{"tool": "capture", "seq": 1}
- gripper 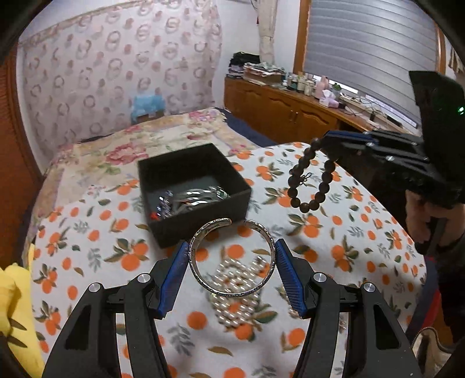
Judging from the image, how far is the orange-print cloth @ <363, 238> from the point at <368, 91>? ~161.9 centimeters
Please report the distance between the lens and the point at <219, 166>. ~28.6 centimeters
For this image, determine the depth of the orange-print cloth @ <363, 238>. ~24.1 centimeters
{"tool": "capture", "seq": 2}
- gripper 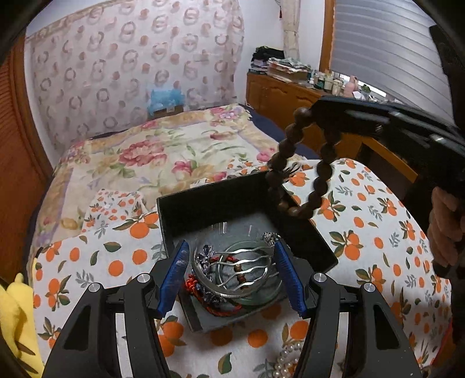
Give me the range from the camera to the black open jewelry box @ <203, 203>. ~19.0 centimeters
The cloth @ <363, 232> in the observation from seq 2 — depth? ~21.2 centimeters
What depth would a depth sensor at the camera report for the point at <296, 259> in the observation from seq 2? ~9.3 centimeters
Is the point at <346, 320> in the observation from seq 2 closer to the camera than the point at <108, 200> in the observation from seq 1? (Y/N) Y
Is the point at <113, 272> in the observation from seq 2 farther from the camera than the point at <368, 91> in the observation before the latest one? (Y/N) N
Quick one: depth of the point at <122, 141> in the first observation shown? ~99.7 centimeters
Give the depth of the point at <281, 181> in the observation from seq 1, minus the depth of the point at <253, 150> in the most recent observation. -53.9 centimeters
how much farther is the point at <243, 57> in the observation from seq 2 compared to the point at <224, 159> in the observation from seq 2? ~83.0 centimeters
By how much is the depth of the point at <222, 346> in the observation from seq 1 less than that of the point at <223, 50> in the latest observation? 129.3 centimeters
